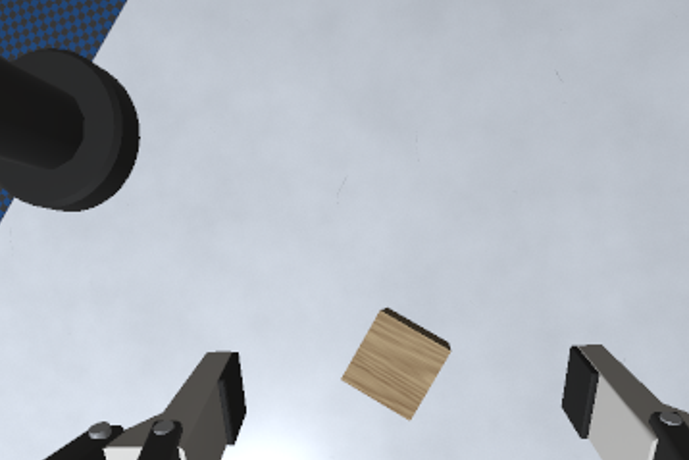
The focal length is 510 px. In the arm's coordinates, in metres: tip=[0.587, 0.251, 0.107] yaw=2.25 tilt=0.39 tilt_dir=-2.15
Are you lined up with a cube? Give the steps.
Cube: pixel (397, 362)
Where the gripper would land: (414, 349)
Error right in the image: about -0.008 m
Error up in the image: about -0.007 m
Image right, in the arm's axes = (cos(yaw), sin(yaw)) = (cos(2.25), sin(2.25)) = (-0.628, 0.778)
Image up, in the arm's axes = (-sin(yaw), cos(yaw)) = (-0.778, -0.628)
Move = error right * image right + error up * image up = -0.008 * (-0.628, 0.778) + (-0.007) * (-0.778, -0.628) = (0.010, -0.002) m
New position = tip + move = (0.587, 0.251) + (0.010, -0.002) = (0.597, 0.249) m
Length of the move = sqrt(0.010^2 + (-0.002)^2) = 0.010 m
Lined up (within 0.02 m)? 0.010 < 0.02, so yes
